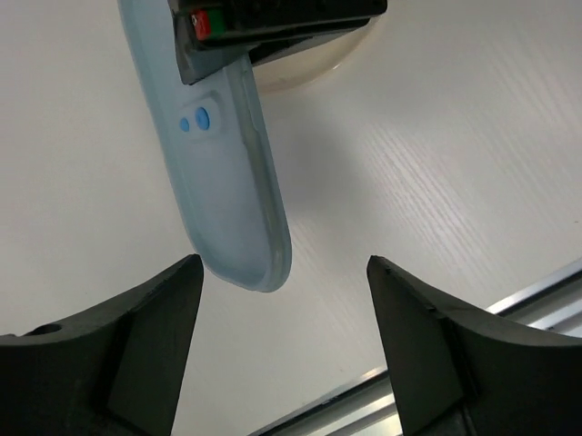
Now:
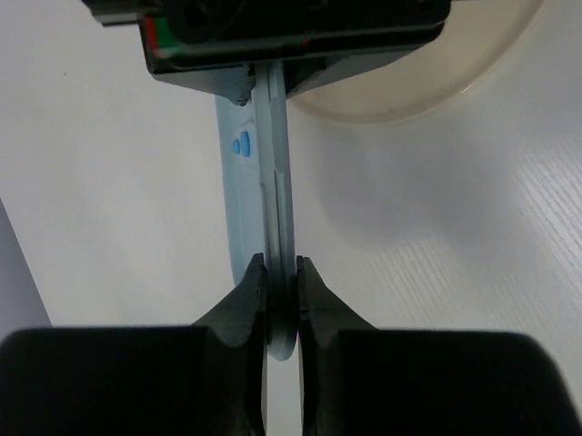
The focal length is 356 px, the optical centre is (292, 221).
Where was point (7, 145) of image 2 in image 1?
out of view
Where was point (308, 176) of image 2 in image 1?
hidden
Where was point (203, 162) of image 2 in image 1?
[79, 143]
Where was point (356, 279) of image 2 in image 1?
hidden
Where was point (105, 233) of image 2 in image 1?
out of view
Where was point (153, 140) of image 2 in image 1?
[4, 121]
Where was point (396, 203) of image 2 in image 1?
[292, 168]
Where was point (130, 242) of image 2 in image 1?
out of view
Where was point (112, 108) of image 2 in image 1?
out of view
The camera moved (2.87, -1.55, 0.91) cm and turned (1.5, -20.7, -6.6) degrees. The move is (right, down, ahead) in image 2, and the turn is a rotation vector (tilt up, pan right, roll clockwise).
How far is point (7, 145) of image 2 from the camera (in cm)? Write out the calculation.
Match in image 1: out of view, so can't triangulate
Depth ≈ 52.4 cm
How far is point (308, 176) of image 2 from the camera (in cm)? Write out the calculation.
Match in image 1: hidden, so can't triangulate
Depth ≈ 28.2 cm
